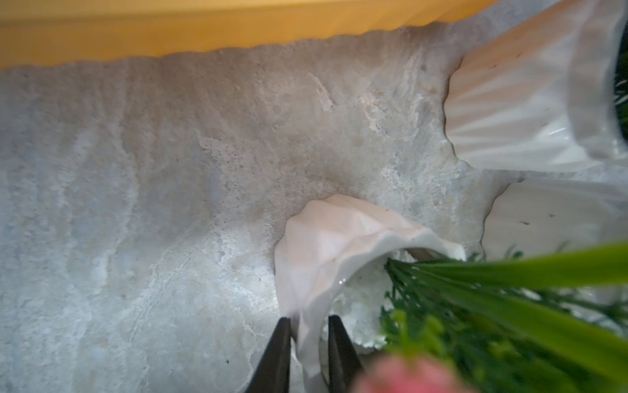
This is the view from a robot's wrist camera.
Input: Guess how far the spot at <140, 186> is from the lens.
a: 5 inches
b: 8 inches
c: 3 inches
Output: a: 5 inches
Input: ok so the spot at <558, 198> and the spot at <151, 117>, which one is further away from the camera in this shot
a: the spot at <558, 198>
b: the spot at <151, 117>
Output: a: the spot at <558, 198>
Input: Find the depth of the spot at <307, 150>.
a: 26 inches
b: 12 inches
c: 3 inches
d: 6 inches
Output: d: 6 inches
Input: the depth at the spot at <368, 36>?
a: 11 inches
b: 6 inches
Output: b: 6 inches
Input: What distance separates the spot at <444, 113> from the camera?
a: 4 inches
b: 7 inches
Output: b: 7 inches
